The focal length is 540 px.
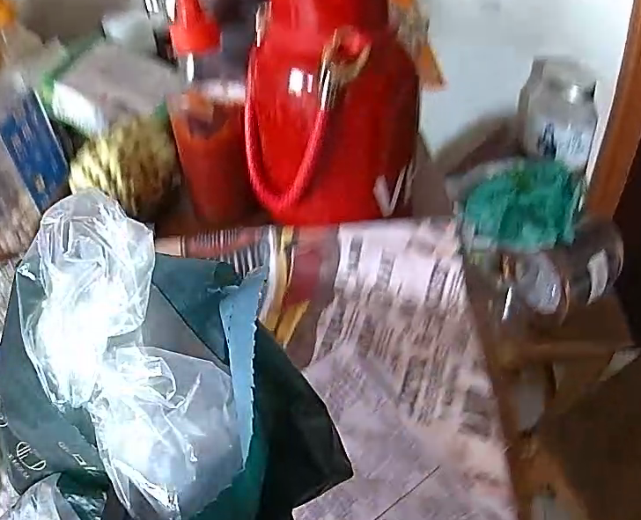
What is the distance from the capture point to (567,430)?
1.840 ft

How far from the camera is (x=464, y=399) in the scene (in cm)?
29.0

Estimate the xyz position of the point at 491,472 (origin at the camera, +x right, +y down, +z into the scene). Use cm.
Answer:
(9.4, 10.4, 25.9)

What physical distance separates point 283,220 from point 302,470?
252 millimetres

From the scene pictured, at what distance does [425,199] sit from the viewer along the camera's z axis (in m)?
0.384

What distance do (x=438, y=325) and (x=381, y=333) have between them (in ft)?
0.118

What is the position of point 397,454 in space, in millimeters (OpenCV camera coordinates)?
(43, 98, 267)

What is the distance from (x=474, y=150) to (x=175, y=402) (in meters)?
0.725

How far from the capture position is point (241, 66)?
344mm

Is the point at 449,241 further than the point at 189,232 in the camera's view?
No

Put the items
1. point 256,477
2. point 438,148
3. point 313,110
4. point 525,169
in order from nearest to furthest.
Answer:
1. point 256,477
2. point 313,110
3. point 525,169
4. point 438,148

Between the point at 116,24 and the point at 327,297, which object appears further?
the point at 116,24

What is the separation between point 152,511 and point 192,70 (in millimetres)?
314

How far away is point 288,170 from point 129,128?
5.57 inches

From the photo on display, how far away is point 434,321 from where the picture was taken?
32.7 cm

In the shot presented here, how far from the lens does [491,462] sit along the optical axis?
0.262 metres

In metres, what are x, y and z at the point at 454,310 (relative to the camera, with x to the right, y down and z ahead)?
(0.085, 0.028, 0.333)

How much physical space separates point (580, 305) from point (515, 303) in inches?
3.53

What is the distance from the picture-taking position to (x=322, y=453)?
0.102 m

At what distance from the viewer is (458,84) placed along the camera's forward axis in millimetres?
678

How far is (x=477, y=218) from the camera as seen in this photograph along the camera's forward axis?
0.615m

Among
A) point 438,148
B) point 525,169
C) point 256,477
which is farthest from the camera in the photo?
point 438,148

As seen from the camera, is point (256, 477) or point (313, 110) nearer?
point (256, 477)
